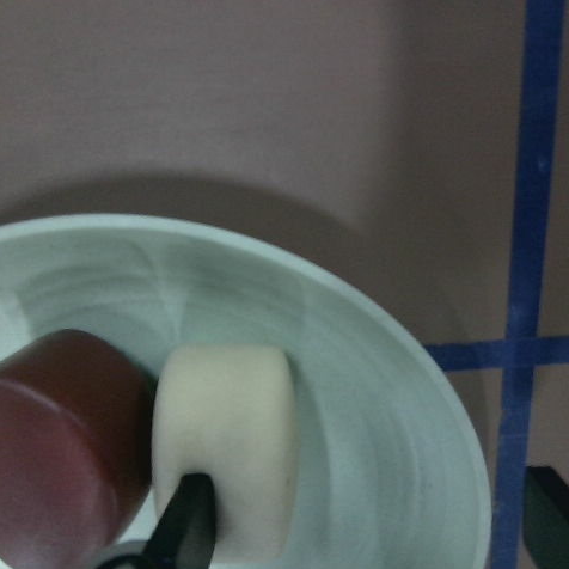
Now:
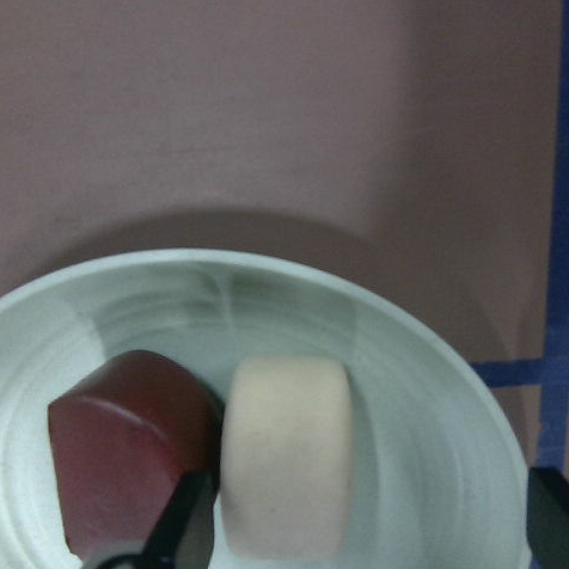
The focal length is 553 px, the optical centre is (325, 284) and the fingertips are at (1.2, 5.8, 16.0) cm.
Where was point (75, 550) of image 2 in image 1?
out of view
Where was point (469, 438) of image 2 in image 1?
[424, 425]
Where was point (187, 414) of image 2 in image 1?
[113, 402]
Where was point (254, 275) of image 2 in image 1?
[190, 247]
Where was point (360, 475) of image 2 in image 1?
[308, 464]
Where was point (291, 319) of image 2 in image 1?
[234, 297]
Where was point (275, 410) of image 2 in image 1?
[208, 404]
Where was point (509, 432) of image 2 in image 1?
[467, 421]
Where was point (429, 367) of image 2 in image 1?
[384, 350]
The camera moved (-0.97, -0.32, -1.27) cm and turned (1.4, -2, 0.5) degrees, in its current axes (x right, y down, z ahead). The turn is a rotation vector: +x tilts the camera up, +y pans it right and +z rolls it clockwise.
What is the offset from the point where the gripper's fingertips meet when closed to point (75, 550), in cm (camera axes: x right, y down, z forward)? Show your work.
Same point in image 1: out of view, so can't triangulate
Estimated depth: about 15.7 cm
Right of the camera = (x - centre x) * depth / focal length = (75 - 325) * 15.7 / 553 = -7.1 cm
Down from the camera = (y - centre y) * depth / focal length = (550 - 284) * 15.7 / 553 = 7.6 cm
From the fingertips = (right, down, depth) - fingertips = (-7.1, 7.6, 15.7) - (1.2, 5.8, 16.0) = (-8.3, 1.8, -0.3) cm
Would closing now pinch that exact spot? no
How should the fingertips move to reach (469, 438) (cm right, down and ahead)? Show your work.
Same point in image 1: (424, 425)
Lens distortion: small
Without the rotation = (424, 425) rotated by (-1.4, 2, -0.5) degrees = (446, 440)
Parallax in x = 446 - 469 = -23 px
Pixels from centre = 446 - 325 = 121 px
Depth = (focal length * move right - pixels from centre * move ahead) / parallax = (553 * (-0.97) - 121 * (-1.27)) / (-23) = (-536.41 - (-153.67)) / (-23) = -382.74 / (-23) = 16.6 cm
Right of the camera = (x - centre x) * depth / focal length = (469 - 325) * 16.6 / 553 = 4.3 cm
Down from the camera = (y - centre y) * depth / focal length = (438 - 284) * 16.6 / 553 = 4.6 cm
From the fingertips = (right, down, depth) - fingertips = (4.3, 4.6, 16.6) - (1.2, 5.8, 16.0) = (3.1, -1.2, 0.6) cm
Would closing now pinch that exact spot? maybe
